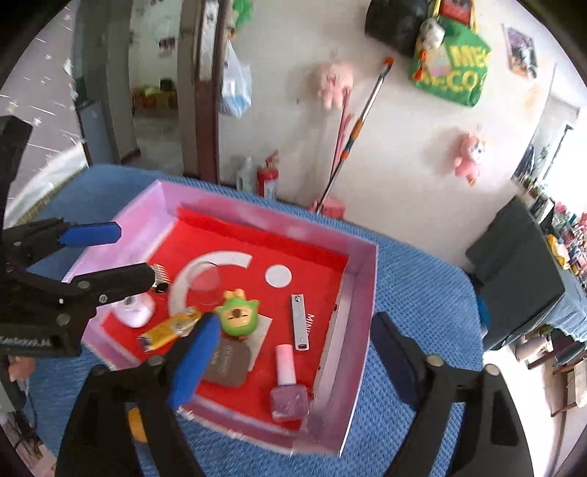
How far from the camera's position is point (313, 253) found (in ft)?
0.931

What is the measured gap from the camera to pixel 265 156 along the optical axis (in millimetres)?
1238

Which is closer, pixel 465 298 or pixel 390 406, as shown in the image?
pixel 390 406

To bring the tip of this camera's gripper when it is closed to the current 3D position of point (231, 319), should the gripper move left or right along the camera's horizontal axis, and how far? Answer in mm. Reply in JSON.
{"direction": "left", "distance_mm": 62}

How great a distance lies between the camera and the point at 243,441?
0.513 ft

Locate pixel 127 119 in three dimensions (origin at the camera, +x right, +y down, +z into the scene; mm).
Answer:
(-1649, -1335, 1456)

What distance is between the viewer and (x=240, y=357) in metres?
0.198

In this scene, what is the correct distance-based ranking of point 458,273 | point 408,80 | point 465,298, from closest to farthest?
point 465,298 → point 458,273 → point 408,80

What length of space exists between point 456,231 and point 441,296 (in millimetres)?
1126

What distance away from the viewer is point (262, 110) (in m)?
1.027

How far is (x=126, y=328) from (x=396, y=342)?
27.1 centimetres

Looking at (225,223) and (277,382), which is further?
(225,223)

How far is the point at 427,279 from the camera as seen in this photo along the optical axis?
0.320 m

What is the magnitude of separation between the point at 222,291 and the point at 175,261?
8.3 centimetres

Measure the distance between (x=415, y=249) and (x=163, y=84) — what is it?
178.75 inches

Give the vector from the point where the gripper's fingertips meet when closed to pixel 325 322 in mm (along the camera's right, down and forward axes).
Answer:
(35, 41, 119)

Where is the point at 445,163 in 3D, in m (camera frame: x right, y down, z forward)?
(0.757, -0.458, 0.872)

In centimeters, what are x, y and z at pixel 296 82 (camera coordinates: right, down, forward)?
(0.9, -83.7, 86.1)

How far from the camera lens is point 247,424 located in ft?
0.544

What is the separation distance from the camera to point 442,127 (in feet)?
2.482

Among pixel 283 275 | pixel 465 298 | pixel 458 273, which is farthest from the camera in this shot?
pixel 458 273

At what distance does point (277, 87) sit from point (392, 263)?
1.063 m

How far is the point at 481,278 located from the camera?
975mm

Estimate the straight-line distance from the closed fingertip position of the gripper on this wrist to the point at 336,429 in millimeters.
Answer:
109

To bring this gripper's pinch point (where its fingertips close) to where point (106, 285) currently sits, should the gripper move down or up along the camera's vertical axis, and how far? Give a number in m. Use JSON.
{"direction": "up", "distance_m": 0.020}

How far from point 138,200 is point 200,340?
25.6 cm

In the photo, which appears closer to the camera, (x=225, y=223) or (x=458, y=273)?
(x=225, y=223)
